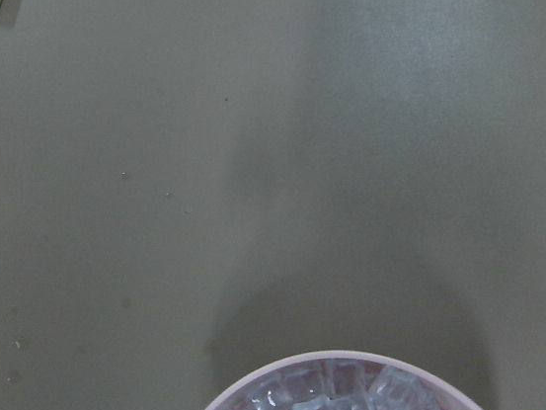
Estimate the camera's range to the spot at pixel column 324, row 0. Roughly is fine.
37 centimetres.
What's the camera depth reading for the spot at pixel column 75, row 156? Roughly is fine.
39 centimetres.
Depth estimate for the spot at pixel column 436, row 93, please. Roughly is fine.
34 centimetres.
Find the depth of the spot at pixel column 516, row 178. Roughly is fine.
33 centimetres.
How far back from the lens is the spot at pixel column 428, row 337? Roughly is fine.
32 centimetres.
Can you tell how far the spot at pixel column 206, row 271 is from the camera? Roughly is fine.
36 centimetres.
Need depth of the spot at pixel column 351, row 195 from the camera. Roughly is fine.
34 centimetres.
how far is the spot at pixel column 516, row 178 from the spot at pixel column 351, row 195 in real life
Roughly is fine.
12 centimetres.
